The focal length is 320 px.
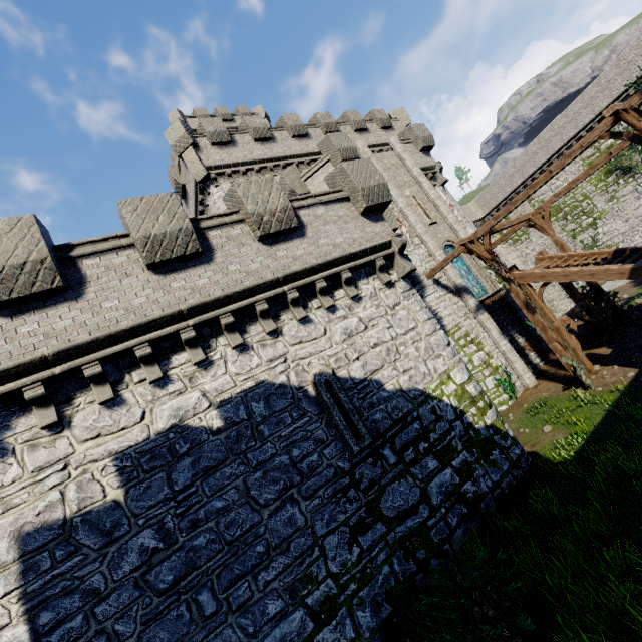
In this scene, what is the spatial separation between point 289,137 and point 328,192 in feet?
49.4

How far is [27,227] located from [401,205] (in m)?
16.9

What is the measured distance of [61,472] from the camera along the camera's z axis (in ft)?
20.3

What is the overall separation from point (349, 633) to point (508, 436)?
22.7ft

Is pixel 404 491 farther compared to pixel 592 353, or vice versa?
pixel 592 353

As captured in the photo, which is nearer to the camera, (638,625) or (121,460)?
(638,625)

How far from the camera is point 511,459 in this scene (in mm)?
9766

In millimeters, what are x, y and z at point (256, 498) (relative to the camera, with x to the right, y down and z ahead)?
(-1435, 3926, 7117)

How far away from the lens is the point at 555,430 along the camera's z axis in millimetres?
11125

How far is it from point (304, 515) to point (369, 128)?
2889cm

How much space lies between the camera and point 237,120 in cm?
3756

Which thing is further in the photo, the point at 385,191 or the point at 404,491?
the point at 385,191

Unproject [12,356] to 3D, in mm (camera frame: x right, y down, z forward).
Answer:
(-6028, 696, 6273)

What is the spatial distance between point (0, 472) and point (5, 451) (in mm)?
362

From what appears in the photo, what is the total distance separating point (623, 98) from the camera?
92.6 feet

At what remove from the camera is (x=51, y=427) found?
6.43 meters

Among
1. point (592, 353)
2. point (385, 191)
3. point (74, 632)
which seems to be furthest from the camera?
point (592, 353)

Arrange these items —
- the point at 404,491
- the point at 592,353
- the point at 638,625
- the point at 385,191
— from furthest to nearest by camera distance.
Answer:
the point at 592,353, the point at 385,191, the point at 404,491, the point at 638,625

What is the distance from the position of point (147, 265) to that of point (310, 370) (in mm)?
4822

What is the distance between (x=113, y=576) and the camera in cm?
586

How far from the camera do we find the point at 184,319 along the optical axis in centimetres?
780

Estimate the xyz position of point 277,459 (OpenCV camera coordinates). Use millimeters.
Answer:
(-1030, 3280, 7578)

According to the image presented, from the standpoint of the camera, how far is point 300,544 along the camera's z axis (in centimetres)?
704
